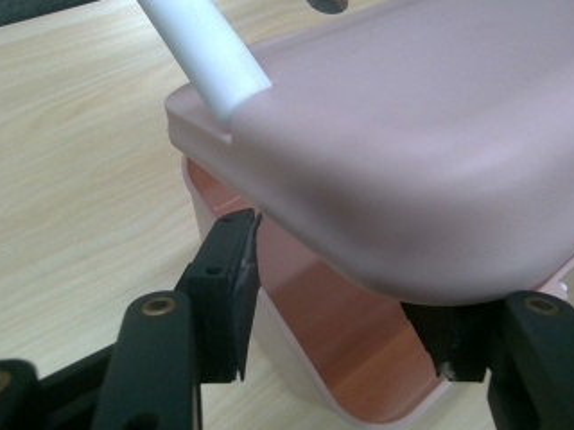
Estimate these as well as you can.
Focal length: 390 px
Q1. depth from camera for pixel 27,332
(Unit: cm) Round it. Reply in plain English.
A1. Looks like 26cm.

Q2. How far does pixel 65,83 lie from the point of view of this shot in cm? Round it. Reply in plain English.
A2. Maybe 33cm.

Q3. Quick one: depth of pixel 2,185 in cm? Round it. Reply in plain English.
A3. The camera is 29cm from pixel 2,185.

